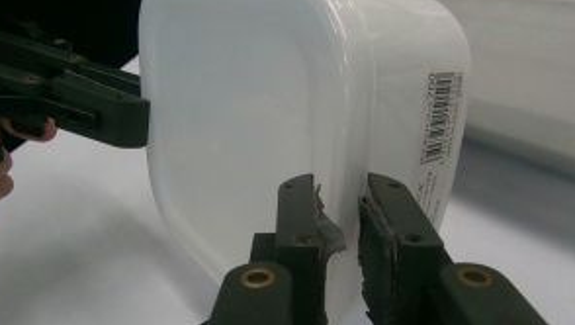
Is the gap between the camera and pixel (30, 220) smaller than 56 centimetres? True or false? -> True.
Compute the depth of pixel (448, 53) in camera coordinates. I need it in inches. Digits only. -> 5.5
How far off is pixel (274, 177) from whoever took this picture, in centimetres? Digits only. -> 15.5
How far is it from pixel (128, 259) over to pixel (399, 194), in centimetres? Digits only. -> 25.8
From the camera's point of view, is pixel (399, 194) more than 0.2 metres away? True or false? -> False.
